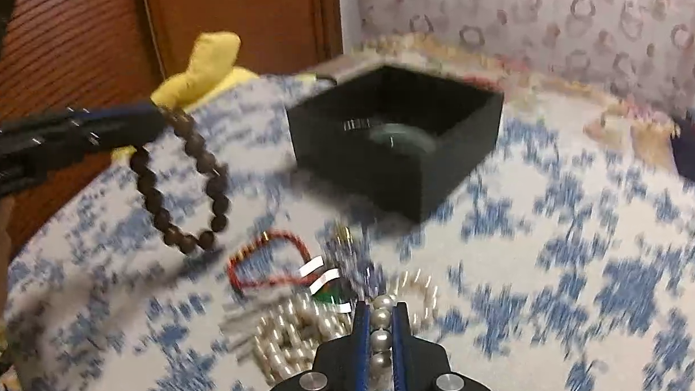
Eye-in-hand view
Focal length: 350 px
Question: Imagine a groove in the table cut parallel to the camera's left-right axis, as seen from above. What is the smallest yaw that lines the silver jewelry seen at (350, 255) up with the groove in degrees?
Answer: 72

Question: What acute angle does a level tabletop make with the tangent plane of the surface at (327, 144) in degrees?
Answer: 89

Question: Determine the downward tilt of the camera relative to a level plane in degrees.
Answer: 39

